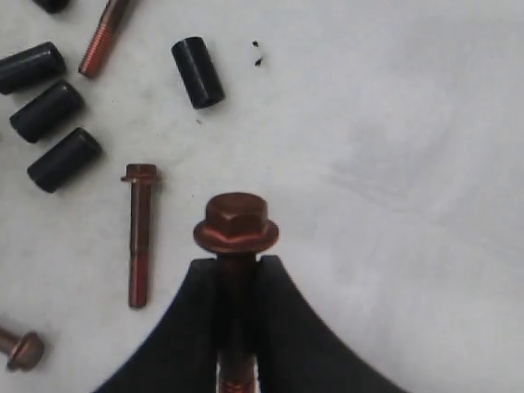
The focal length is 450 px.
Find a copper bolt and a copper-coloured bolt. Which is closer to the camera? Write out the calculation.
Copper bolt: at (235, 231), depth ≈ 9.3 cm
Copper-coloured bolt: at (141, 175), depth ≈ 20.7 cm
Depths: 9.3 < 20.7
Closer to the camera: copper bolt
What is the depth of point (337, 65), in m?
0.206
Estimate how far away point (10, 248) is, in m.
0.215
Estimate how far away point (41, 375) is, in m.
0.216
